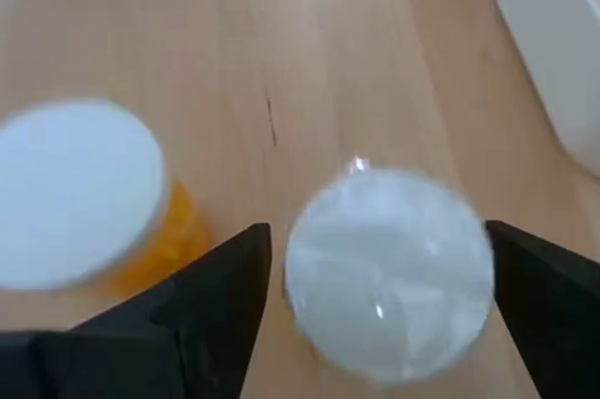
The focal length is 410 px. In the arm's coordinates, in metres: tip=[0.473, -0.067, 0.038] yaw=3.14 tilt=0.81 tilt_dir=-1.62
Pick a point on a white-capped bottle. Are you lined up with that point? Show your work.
White-capped bottle: at (392, 276)
Spot straight below the gripper: (383, 244)
Error right in the image ~ -0.001 m
Error up in the image ~ -0.012 m
Image right, in the arm's axes = (cos(yaw), sin(yaw)) = (cos(3.14), sin(3.14)) = (-1.000, 0.002)
Image up, in the arm's axes = (-sin(yaw), cos(yaw)) = (-0.002, -1.000)
Move = error right * image right + error up * image up = -0.001 * (-1.000, 0.002) + (-0.012) * (-0.002, -1.000) = (0.001, 0.012) m
New position = tip + move = (0.473, -0.067) + (0.001, 0.012) = (0.474, -0.055) m
Length of the move = sqrt(0.001**2 + 0.012**2) = 0.012 m
Lined up (within 0.02 m)? 0.012 < 0.02, so yes
